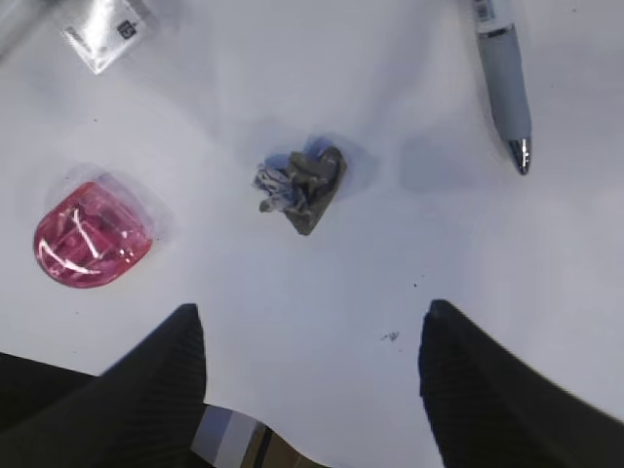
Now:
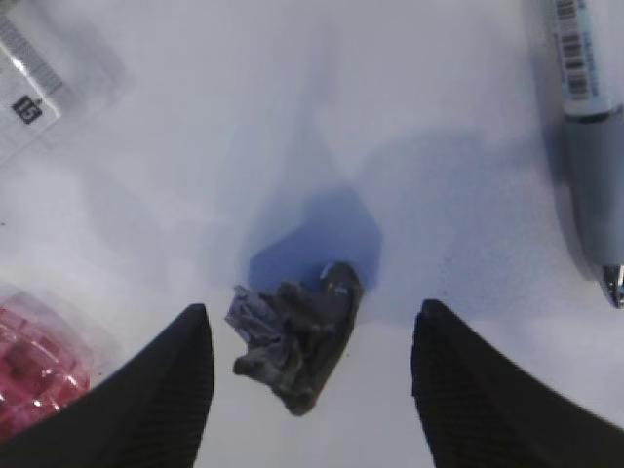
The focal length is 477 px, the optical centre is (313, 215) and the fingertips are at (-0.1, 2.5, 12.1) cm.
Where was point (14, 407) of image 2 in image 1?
[103, 251]
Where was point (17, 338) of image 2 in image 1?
[105, 202]
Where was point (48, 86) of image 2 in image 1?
[141, 14]
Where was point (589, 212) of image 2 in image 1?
[497, 101]
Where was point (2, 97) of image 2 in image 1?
[109, 19]
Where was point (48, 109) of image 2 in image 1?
[140, 29]
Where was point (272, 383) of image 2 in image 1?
[285, 210]
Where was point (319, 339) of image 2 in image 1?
[316, 187]
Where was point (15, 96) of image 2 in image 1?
[119, 20]
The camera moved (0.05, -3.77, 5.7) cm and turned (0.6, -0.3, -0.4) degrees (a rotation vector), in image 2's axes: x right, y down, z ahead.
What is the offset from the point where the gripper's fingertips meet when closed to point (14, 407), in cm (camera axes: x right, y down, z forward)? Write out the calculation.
In image 1: (103, 251)
Lens distortion: small
Without the rotation = (103, 251) rotated by (-0.6, 0.3, 0.4) degrees = (106, 254)
Shift in y = 254 - 407 = -153 px
Pixels from centre = 254 - 215 = 39 px
Depth = (focal length · move down - pixels from centre · move ahead) / shift = (477 · (-3.77) - 39 · 5.7) / (-153) = (-1798.29 - 222.3) / (-153) = -2020.59 / (-153) = 13.2 cm
Right of the camera = (x - centre x) · depth / focal length = (14 - 313) · 13.2 / 477 = -8.3 cm
Down from the camera = (y - centre y) · depth / focal length = (407 - 215) · 13.2 / 477 = 5.3 cm
From the fingertips = (right, down, depth) - fingertips = (-8.3, 5.3, 13.2) - (-0.1, 2.5, 12.1) = (-8.2, 2.8, 1.1) cm
Would the fingertips close on that exact spot? no
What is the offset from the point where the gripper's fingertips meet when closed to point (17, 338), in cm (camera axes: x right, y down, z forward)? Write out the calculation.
In image 1: (105, 202)
Lens distortion: small
Without the rotation = (105, 202) rotated by (-0.6, 0.3, 0.4) degrees = (108, 206)
Shift in y = 206 - 338 = -132 px
Pixels from centre = 206 - 215 = -9 px
Depth = (focal length · move down - pixels from centre · move ahead) / shift = (477 · (-3.77) - (-9) · 5.7) / (-132) = (-1798.29 - (-51.3)) / (-132) = -1746.99 / (-132) = 13.2 cm
Right of the camera = (x - centre x) · depth / focal length = (17 - 313) · 13.2 / 477 = -8.2 cm
Down from the camera = (y - centre y) · depth / focal length = (338 - 215) · 13.2 / 477 = 3.4 cm
From the fingertips = (right, down, depth) - fingertips = (-8.2, 3.4, 13.2) - (-0.1, 2.5, 12.1) = (-8.1, 0.9, 1.1) cm
Would the fingertips close on that exact spot? no
